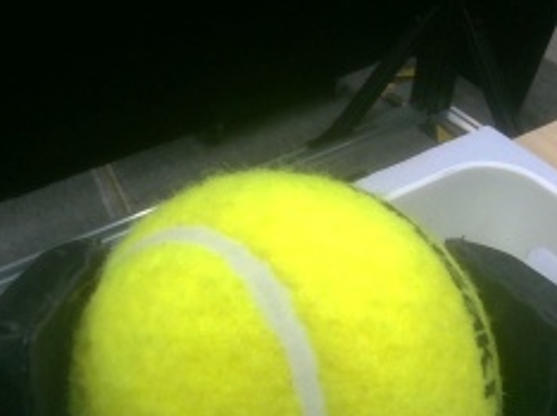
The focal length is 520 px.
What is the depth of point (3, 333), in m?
0.067
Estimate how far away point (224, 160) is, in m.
1.401
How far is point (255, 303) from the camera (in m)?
0.064
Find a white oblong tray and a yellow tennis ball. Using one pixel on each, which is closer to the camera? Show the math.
White oblong tray: at (555, 229), depth ≈ 17.2 cm
Yellow tennis ball: at (282, 353), depth ≈ 6.3 cm
Depths: 6.3 < 17.2
Closer: yellow tennis ball
